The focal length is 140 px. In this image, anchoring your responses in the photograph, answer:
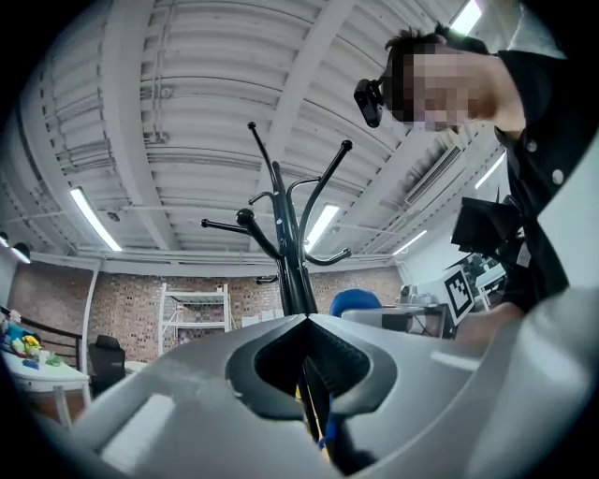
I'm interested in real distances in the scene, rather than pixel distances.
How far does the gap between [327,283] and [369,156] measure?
2.69 metres

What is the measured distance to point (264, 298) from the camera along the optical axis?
250.3cm

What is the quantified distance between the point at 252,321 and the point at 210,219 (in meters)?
1.82

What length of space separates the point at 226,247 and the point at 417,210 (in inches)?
162.14

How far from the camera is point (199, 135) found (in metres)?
1.02

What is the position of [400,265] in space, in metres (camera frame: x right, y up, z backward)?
(3.290, -0.697, -4.289)

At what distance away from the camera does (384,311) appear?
0.14 metres

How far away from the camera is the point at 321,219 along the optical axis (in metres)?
1.75

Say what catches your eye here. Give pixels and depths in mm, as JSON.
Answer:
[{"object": "cloth", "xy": [354, 301], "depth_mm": 175}, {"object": "pole", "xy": [297, 272], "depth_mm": 231}]

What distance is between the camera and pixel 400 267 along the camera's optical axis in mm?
4305

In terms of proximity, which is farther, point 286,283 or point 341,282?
point 341,282

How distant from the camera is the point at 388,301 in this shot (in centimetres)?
371.3

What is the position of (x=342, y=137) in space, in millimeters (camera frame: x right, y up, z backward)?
(448, 1258, -1392)

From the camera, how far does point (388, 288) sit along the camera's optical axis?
13.146 feet

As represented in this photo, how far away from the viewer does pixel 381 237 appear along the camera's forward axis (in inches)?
135.73

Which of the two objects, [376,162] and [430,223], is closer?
[376,162]

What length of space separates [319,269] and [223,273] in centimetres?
207.7

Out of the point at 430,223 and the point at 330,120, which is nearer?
the point at 330,120
